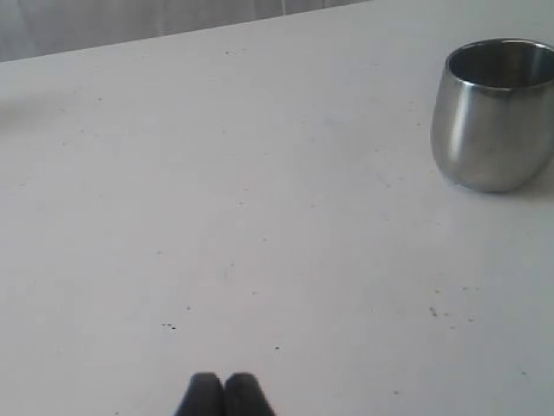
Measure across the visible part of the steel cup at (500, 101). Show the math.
Actual size: about 9.7 cm
Edges: (487, 192), (510, 40)
Size in pixels = sqrt((510 - 487)^2 + (192 - 40)^2) = 154 px
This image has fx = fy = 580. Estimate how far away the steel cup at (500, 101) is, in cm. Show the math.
Depth = focal length * actual size / size in pixels = 580 * 9.7 / 154 = 36.5 cm
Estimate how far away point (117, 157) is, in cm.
48.1
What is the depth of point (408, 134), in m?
0.444
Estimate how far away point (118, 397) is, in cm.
28.6
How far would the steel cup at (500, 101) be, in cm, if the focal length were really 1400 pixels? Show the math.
Depth = focal length * actual size / size in pixels = 1400 * 9.7 / 154 = 88.2 cm
